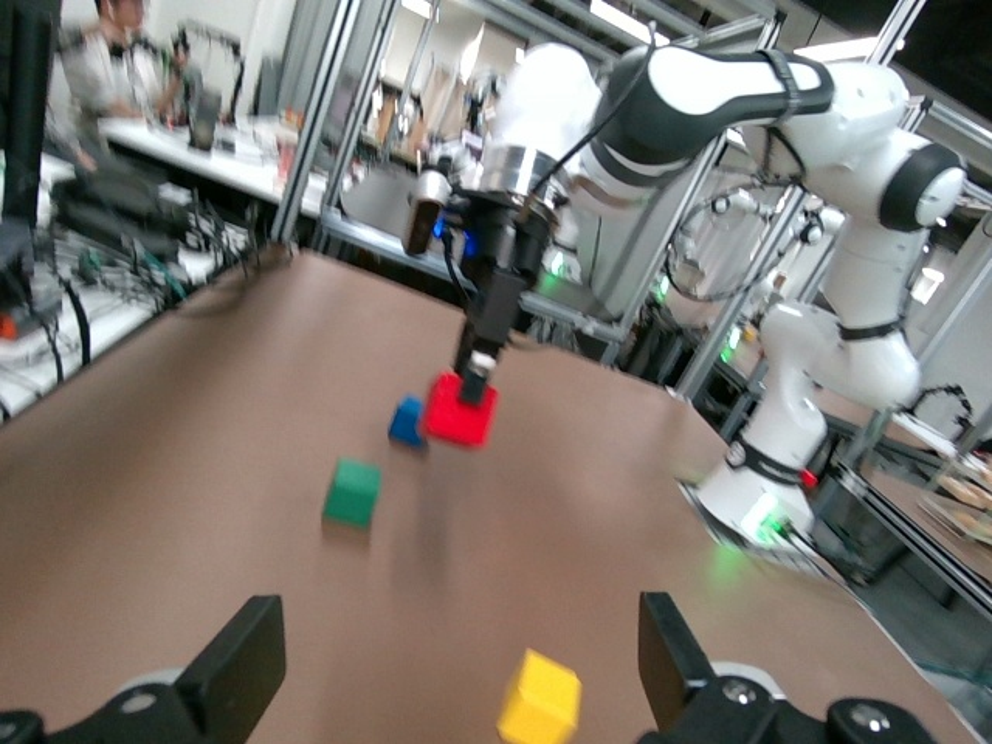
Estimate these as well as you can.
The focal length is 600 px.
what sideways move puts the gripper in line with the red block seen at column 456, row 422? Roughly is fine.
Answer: 3cm to the left
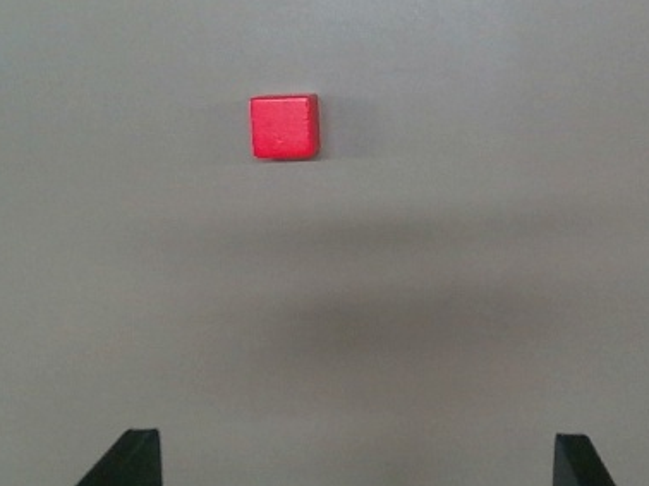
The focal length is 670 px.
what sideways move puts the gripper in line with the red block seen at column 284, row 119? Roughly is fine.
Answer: 9cm to the left
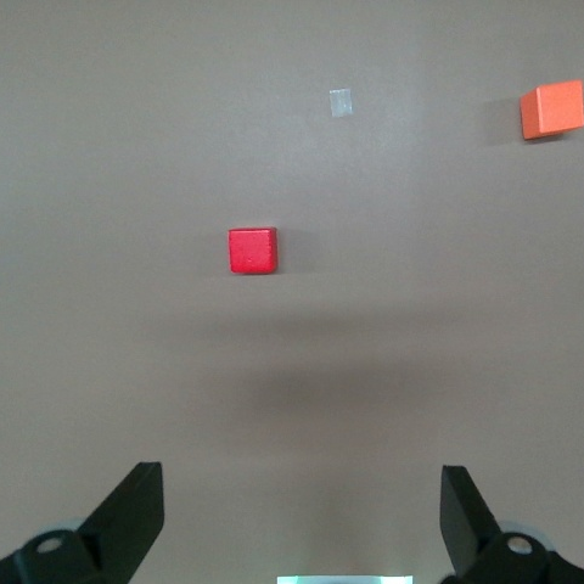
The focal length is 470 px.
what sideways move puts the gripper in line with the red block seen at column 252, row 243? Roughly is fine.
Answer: 8cm to the left
